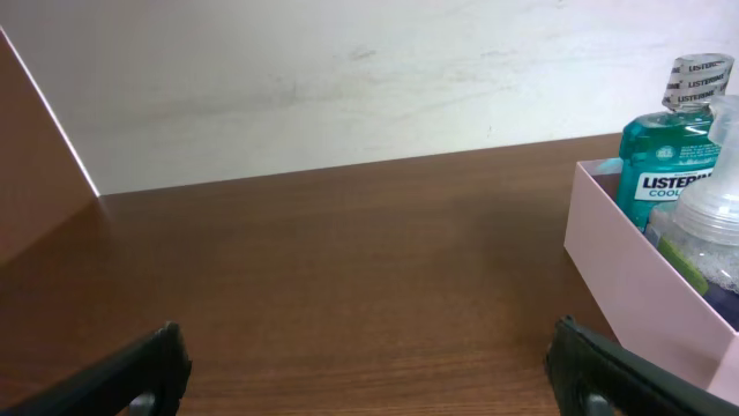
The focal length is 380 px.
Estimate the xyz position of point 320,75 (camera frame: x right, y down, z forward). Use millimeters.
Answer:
(-76, -201, 567)

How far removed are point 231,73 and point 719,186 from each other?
580 mm

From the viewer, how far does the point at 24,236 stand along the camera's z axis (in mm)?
547

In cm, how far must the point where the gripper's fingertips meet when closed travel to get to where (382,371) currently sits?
21.0

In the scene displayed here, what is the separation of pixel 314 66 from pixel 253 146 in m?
0.171

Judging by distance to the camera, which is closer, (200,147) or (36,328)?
(36,328)

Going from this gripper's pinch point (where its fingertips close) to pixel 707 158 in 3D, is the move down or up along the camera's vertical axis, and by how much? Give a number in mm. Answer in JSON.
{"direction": "up", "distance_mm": 71}

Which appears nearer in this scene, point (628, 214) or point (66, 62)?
point (628, 214)

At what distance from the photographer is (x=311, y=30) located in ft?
1.759

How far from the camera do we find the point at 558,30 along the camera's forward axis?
0.521 m

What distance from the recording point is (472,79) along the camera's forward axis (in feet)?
1.833

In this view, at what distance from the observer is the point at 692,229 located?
216 mm

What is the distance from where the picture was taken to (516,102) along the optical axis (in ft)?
1.880

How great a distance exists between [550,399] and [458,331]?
0.263 ft

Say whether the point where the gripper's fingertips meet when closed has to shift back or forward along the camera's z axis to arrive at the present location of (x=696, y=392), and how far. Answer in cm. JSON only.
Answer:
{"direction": "back", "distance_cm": 3.5}

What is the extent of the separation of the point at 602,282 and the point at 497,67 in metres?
0.364

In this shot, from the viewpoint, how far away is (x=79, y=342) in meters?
0.360

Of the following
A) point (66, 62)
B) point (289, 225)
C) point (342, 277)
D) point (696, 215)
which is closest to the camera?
point (696, 215)

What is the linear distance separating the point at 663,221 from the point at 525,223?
17.7 cm

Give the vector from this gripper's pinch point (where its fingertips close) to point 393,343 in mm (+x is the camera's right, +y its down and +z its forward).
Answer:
(19, 76, 209)

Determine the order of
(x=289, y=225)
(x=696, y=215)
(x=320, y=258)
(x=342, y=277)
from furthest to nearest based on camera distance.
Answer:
(x=289, y=225)
(x=320, y=258)
(x=342, y=277)
(x=696, y=215)

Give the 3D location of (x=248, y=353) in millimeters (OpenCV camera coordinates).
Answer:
(-104, 123, 319)

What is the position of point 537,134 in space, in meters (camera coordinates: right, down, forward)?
(0.266, -0.118, 0.596)

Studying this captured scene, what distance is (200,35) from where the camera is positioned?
545 mm

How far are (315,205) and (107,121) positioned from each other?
0.397 meters

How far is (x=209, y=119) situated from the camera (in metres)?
0.609

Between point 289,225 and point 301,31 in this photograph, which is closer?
point 289,225
